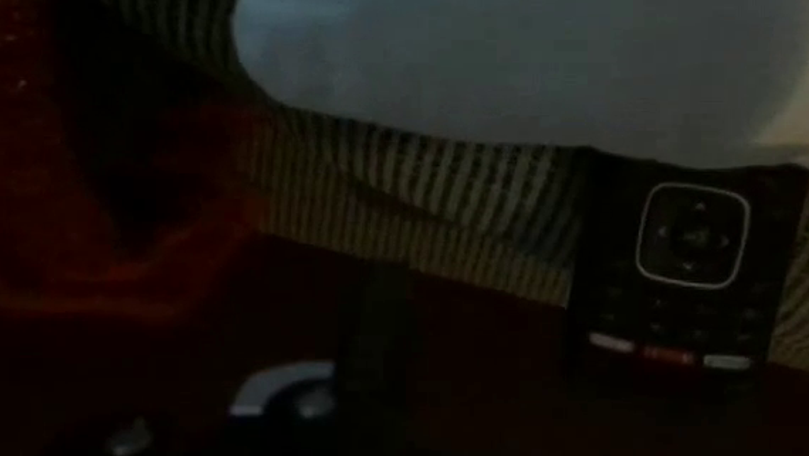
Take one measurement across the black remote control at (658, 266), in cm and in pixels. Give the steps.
True span ≈ 5.1 cm
Opposite edges: (577, 261), (785, 276)
Apparent span = √((785 − 577)² + (276 − 261)²) = 209 px
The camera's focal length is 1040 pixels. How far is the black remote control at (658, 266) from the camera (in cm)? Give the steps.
Depth = focal length × true span / apparent span = 1040 × 5.1 / 209 = 25.4 cm
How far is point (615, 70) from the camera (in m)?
0.179
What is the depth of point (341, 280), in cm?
49.5
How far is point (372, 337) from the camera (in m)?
0.131
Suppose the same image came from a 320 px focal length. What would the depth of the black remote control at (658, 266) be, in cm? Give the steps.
Depth = focal length × true span / apparent span = 320 × 5.1 / 209 = 7.8 cm
